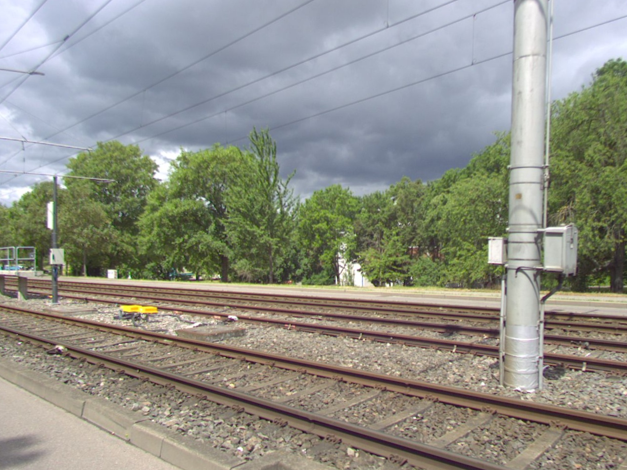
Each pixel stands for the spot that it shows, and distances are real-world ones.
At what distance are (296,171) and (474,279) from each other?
17.7m

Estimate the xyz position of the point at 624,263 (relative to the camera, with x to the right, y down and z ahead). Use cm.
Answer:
(1663, 148, 2560)

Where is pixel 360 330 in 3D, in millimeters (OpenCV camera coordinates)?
(965, 1906, 9991)

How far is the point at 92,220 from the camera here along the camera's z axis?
150ft

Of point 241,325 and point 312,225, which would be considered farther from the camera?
point 312,225

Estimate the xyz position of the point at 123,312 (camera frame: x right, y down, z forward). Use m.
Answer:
(-5.52, 2.21, 14.62)

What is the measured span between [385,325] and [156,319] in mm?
5818

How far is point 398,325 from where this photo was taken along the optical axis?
9950mm

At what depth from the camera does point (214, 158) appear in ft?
147

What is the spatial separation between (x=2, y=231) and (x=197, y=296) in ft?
210

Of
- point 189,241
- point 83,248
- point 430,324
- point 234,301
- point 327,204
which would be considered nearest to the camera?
point 430,324

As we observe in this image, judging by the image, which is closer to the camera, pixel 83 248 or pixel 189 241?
pixel 189 241

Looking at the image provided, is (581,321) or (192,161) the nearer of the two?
(581,321)

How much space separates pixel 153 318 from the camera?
12.5 meters

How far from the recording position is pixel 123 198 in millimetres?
59693

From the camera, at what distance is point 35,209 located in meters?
50.4

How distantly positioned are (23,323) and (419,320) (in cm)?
992

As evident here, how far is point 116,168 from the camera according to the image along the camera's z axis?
2357 inches

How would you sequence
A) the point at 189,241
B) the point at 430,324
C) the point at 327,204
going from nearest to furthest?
1. the point at 430,324
2. the point at 189,241
3. the point at 327,204

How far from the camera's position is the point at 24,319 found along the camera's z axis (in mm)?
13718

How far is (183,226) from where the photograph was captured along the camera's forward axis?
44.0 metres

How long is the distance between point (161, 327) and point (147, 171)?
180 ft

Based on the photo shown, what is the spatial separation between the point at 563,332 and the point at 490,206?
19.5 m
